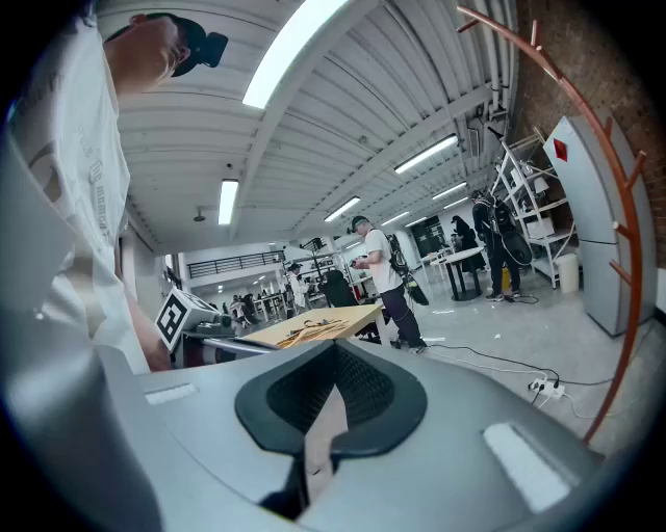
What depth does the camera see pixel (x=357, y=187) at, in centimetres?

350.3

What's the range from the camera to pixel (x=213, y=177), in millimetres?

1754

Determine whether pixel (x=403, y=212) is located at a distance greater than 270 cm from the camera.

yes

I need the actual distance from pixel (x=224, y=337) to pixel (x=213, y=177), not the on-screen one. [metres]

2.562

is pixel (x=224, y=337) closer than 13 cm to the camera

no

